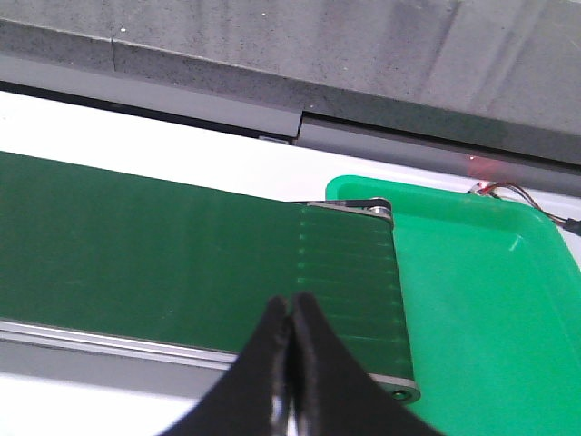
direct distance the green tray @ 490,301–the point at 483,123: 0.21 metres
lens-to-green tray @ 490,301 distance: 0.44 metres
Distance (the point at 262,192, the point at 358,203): 0.13 metres
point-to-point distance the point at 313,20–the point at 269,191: 0.29 metres
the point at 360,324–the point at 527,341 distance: 0.20 metres
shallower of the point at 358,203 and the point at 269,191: the point at 358,203
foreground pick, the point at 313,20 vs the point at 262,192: the point at 262,192
